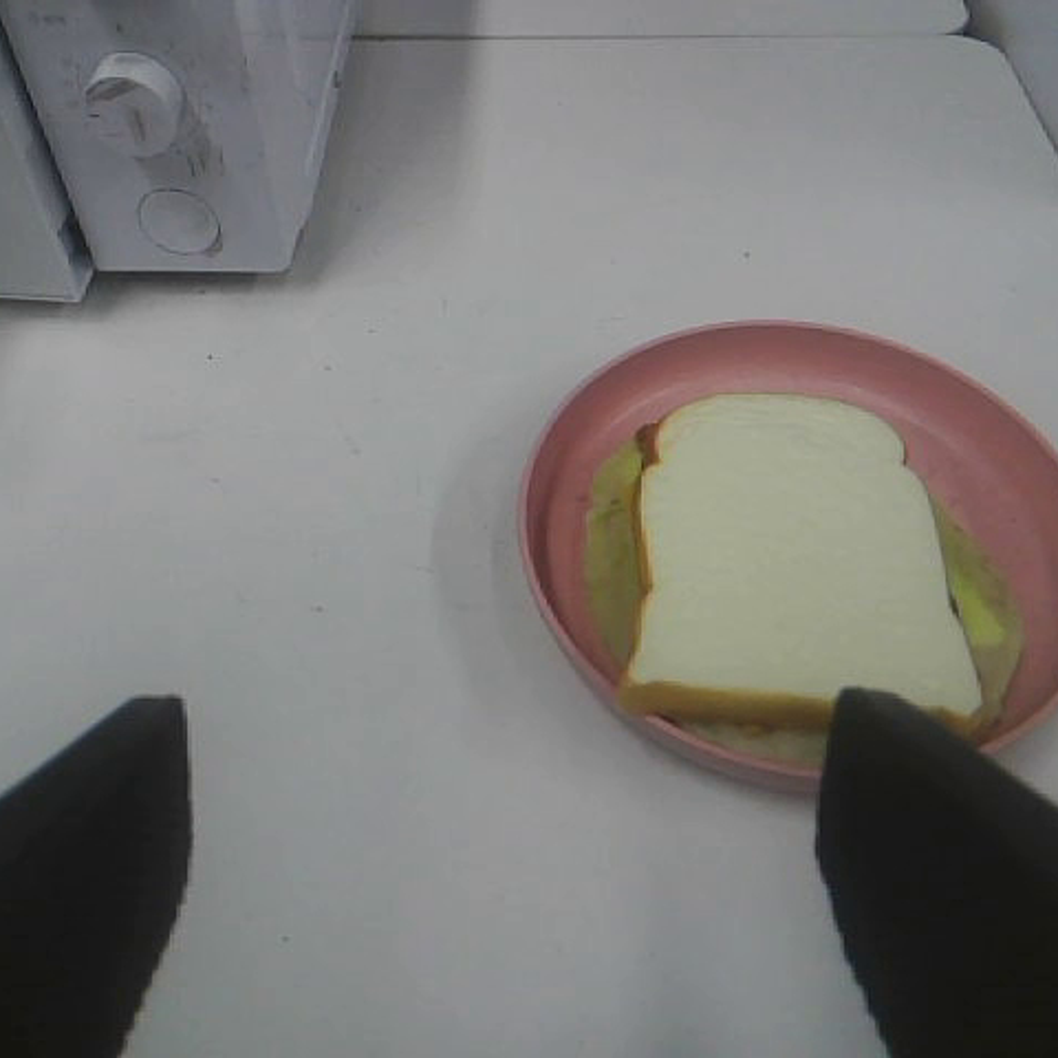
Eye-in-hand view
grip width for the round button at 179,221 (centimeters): 3.5
